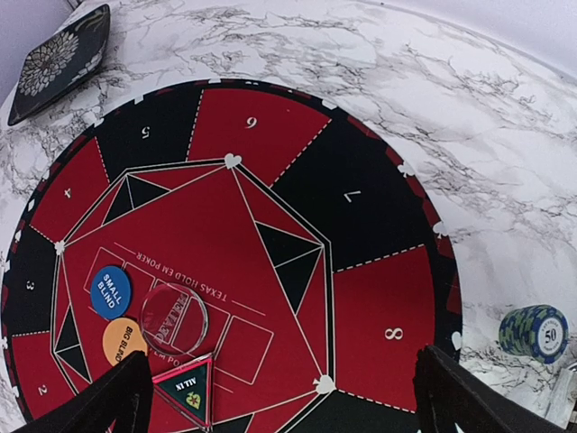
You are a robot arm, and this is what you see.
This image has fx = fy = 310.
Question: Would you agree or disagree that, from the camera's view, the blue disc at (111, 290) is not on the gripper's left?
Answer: disagree

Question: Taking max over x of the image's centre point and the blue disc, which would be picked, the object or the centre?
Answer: the centre

